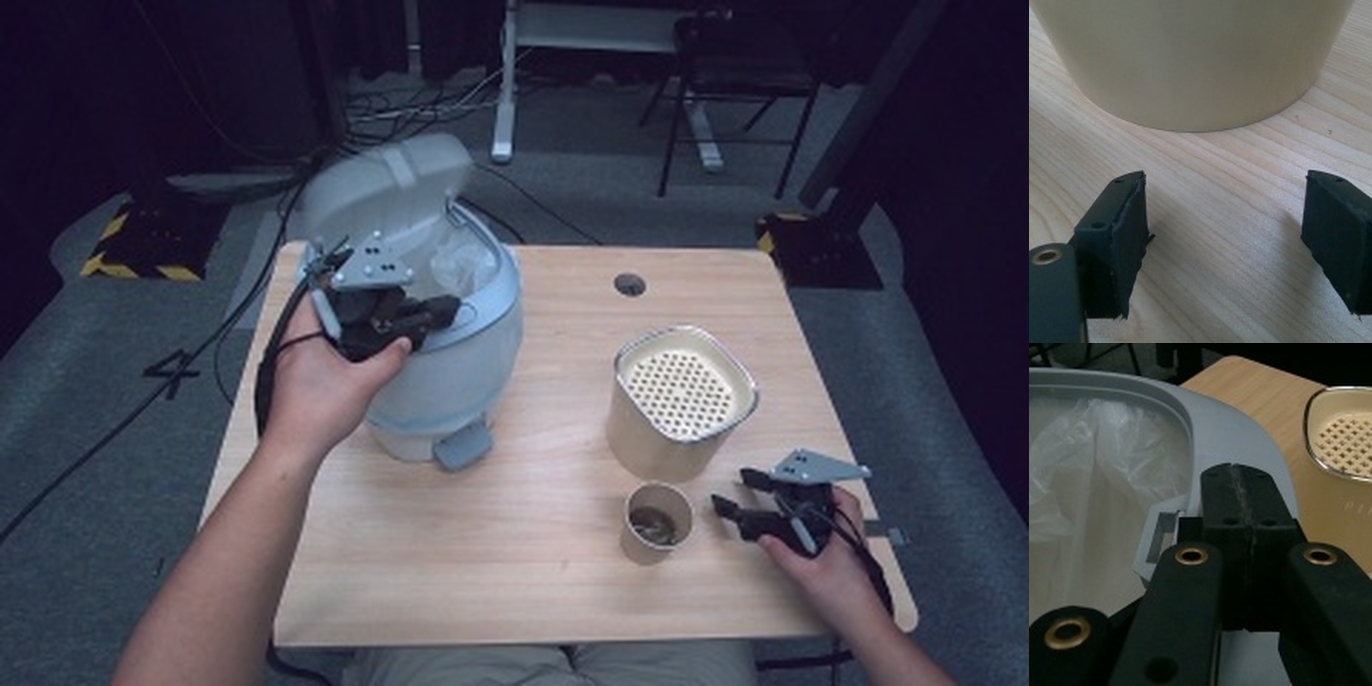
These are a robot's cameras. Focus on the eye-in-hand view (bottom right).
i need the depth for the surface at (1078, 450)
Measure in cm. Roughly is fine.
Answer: 19 centimeters
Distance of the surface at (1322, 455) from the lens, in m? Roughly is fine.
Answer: 0.36 meters
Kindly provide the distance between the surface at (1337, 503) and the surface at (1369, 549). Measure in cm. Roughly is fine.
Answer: 6 centimeters
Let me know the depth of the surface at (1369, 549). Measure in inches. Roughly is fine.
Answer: 14 inches
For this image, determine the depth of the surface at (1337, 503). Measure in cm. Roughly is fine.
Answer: 33 centimeters
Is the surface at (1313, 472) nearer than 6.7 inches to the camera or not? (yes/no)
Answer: no
